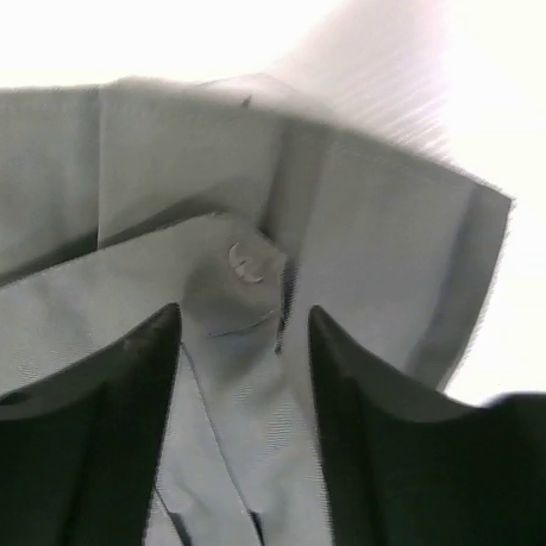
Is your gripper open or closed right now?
It's open, with a clear gap between the fingertips.
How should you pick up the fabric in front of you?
Pinch a raised fold or edge gently and lift slowly so it doesn't slip or snag.
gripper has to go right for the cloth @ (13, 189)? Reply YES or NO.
NO.
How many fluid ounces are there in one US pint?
There are 16 US fluid ounces in one US pint.
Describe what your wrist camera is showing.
Grey fabric, possibly a garment, lies folded on a bright white surface, with two dark gripper fingers reaching in from the bottom.
